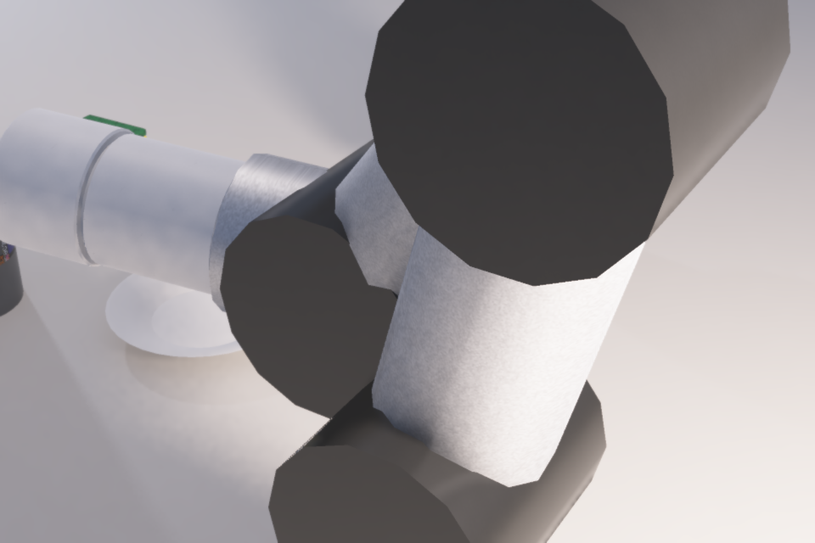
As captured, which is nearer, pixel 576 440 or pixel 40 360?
pixel 576 440

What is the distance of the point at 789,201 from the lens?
1091 millimetres

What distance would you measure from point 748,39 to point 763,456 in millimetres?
454

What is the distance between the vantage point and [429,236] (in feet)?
1.475

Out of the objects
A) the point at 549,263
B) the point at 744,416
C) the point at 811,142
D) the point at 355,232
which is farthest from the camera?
the point at 811,142

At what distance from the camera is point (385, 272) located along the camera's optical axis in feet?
1.689

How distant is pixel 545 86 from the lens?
36.7 centimetres

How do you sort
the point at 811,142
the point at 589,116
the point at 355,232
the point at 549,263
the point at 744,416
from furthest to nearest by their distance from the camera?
1. the point at 811,142
2. the point at 744,416
3. the point at 355,232
4. the point at 549,263
5. the point at 589,116

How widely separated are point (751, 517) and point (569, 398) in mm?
320

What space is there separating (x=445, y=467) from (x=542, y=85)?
174mm

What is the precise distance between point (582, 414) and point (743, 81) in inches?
7.46

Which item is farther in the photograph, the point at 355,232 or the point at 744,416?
the point at 744,416

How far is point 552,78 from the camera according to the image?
364 mm

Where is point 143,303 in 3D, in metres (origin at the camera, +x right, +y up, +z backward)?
(-0.194, -0.023, -0.929)

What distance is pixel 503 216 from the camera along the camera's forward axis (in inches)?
15.57

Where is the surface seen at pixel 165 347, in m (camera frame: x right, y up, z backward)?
(-0.168, -0.053, -0.874)

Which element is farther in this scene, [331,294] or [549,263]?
[331,294]

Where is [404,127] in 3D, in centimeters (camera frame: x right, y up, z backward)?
(-0.1, 4.6, -40.0)

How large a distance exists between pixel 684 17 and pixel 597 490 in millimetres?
449

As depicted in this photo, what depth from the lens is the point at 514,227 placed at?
395 millimetres

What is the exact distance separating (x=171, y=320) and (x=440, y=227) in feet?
1.778

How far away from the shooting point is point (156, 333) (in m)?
0.904

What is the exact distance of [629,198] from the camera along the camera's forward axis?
1.210 ft
